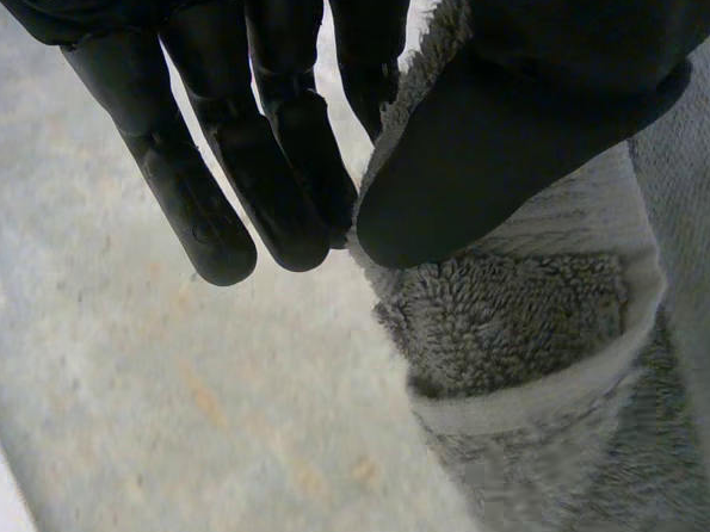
Operator: How far is the point at (x=60, y=311) from where the picture was taken in metres?
Robot: 0.582 meters
Operator: Find the depth of the point at (x=223, y=427). I need it in metres.
Robot: 0.539 meters
Operator: From the camera's point of view, is the point at (x=24, y=412) more than 0.3 meters away? True or false?
Robot: true
Operator: Could you estimate how far the point at (x=35, y=439) is from the camera in metres?
Robot: 0.528 meters
Operator: From where this photo was taken, how far away is the point at (x=376, y=508) in metres?
Robot: 0.505 meters
